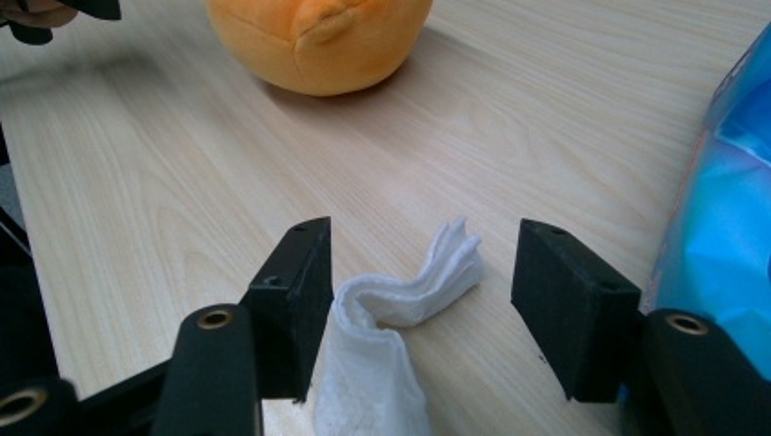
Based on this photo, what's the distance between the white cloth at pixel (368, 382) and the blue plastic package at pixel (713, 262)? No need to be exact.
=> 111 mm
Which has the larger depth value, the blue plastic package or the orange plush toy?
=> the orange plush toy
